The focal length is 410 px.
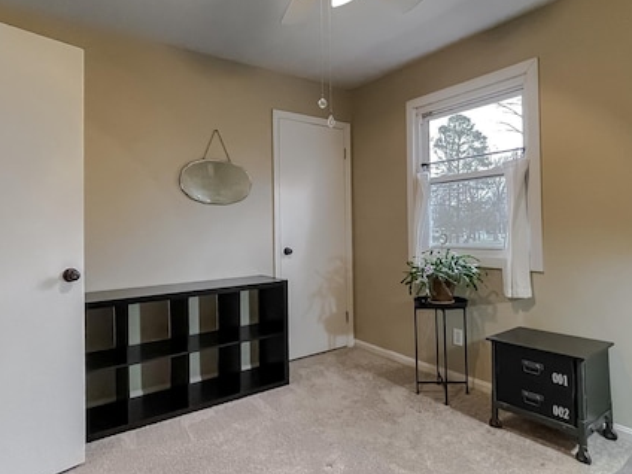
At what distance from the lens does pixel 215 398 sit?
9.25 ft

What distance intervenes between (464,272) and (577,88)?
129cm

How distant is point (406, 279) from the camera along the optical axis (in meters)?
3.20

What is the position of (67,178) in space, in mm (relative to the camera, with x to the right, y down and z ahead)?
(-1204, -293, 2030)

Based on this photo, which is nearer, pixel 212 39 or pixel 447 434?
pixel 447 434

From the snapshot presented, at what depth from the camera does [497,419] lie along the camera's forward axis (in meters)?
2.36

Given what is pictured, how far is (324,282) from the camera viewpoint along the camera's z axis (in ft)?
12.5

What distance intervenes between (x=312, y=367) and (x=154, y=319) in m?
1.31

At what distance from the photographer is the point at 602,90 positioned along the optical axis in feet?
7.16

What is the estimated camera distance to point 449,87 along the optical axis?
3.01 m

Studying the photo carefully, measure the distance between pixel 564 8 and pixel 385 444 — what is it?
8.89ft

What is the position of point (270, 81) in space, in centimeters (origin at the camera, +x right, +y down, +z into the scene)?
(-38, -134, 347)

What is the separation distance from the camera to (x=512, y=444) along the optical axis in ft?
7.11

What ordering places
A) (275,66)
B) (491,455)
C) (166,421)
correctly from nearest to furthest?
1. (491,455)
2. (166,421)
3. (275,66)

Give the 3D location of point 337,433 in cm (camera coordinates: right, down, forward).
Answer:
(13, 110, 236)

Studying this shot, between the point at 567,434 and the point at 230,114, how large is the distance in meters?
3.10

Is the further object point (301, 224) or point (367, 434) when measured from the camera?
point (301, 224)

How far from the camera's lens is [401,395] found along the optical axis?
2831 mm

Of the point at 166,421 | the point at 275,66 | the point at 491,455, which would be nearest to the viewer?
the point at 491,455

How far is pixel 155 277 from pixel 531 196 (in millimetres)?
2615

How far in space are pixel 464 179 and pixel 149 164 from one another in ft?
7.55

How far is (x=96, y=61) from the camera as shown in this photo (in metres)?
2.74

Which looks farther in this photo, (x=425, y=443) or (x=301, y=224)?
(x=301, y=224)
